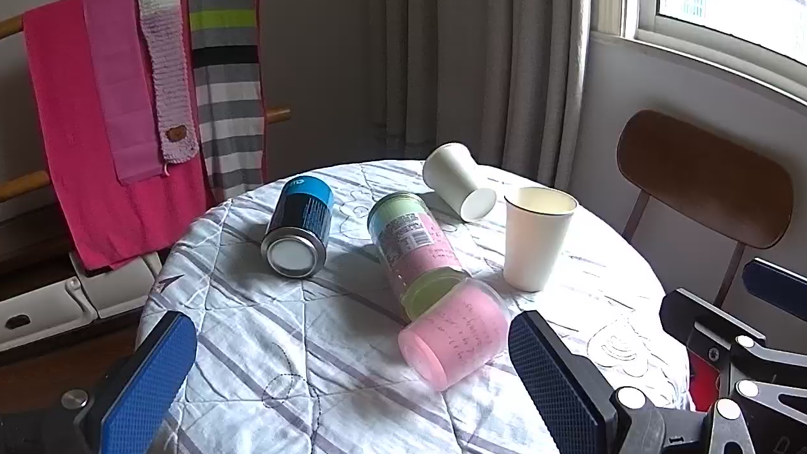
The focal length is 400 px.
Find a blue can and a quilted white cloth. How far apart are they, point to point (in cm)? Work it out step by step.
Blue can: at (295, 238), depth ≈ 37.2 cm
Quilted white cloth: at (302, 445), depth ≈ 23.1 cm
Offset in the image plane ≈ 13.1 cm
Depth offset = 37.2 - 23.1 = 14.1 cm
Total distance = sqrt(offset in the image plane^2 + depth offset^2) = sqrt(13.1^2 + 14.1^2) = 19.2 cm
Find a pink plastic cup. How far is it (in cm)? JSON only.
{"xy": [463, 329], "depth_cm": 25.5}
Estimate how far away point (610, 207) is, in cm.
85.5
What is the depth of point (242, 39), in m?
1.067
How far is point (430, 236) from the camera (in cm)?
33.9
